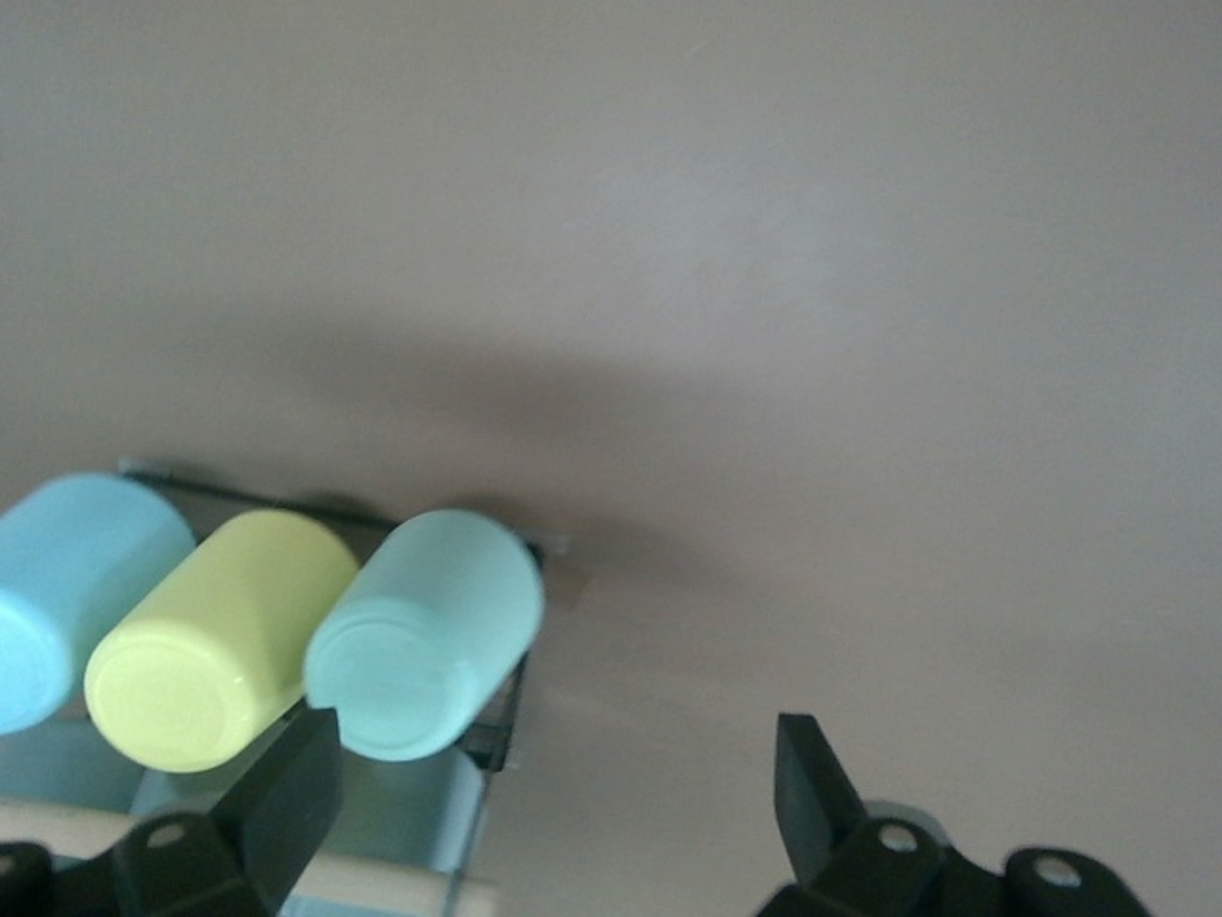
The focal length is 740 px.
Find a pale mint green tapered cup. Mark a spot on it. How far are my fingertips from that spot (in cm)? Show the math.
Where the fingertips would meet: pixel (567, 730), depth ≈ 16.4 cm
Pale mint green tapered cup: pixel (440, 616), depth ≈ 24.6 cm
Ahead = object depth − fingertip depth = 24.6 − 16.4 = 8.2 cm
Right of the fingertips ≈ -4.8 cm
Down from the fingertips ≈ -0.8 cm
Straight-line distance = √(ahead² + right² + down²) = √(8.2² + (-4.8)² + (-0.8)²) = 9.5 cm
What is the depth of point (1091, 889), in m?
0.092
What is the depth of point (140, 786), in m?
0.295
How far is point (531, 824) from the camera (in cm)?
43.4
